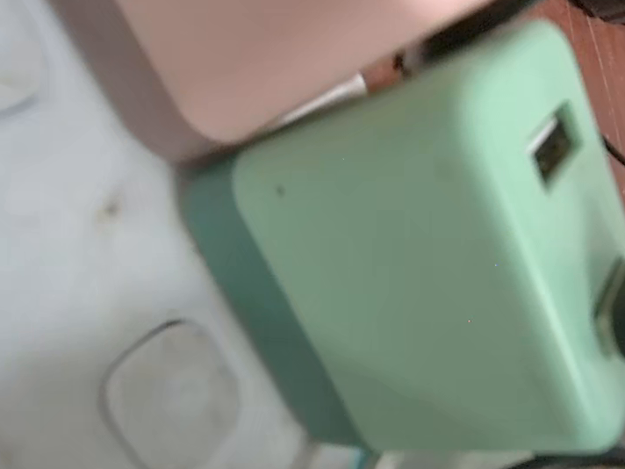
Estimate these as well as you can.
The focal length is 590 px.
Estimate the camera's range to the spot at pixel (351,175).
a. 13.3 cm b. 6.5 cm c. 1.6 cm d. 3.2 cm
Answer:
b
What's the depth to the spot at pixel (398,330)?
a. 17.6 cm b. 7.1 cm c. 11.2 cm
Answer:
b
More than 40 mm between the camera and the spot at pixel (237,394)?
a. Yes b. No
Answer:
a
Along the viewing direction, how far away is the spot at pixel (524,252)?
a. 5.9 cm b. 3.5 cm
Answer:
a
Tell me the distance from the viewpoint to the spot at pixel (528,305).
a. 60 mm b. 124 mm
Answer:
a
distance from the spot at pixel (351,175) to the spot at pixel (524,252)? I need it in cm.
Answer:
2.0 cm
